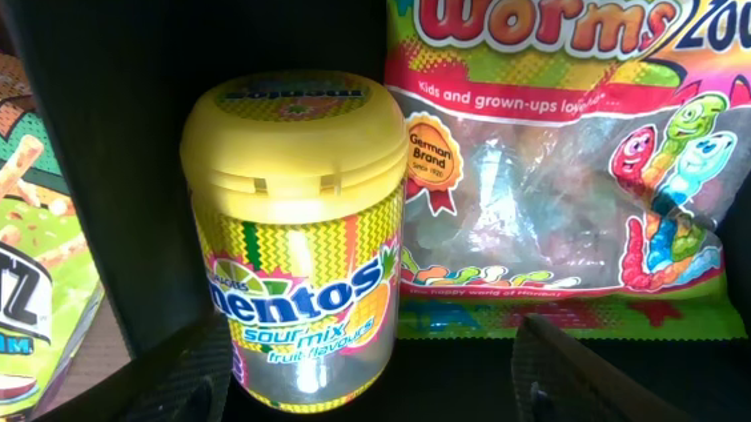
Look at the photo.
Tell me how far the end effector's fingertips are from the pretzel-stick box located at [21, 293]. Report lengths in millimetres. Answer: 113 millimetres
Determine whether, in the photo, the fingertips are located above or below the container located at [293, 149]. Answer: Below
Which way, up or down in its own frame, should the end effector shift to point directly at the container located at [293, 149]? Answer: Up
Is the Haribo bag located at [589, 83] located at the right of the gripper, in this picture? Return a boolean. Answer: True
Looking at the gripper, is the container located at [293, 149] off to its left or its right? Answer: Left
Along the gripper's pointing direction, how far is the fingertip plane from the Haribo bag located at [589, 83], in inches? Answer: 1.6 inches
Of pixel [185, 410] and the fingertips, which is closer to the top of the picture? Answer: The fingertips
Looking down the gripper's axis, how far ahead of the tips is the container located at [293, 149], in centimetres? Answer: 1.1 centimetres
